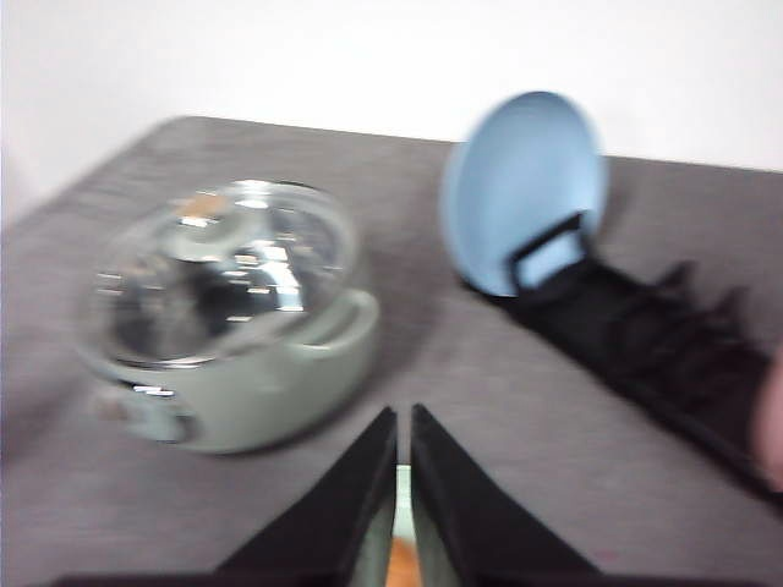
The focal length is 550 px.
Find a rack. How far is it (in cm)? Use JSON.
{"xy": [649, 343], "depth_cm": 50.0}
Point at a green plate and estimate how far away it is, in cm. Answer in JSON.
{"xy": [404, 488], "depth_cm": 11.2}
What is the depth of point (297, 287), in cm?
58.0
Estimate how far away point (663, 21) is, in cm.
63.1
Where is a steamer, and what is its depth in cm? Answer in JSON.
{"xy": [226, 318], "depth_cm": 57.9}
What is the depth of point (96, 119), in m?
1.17
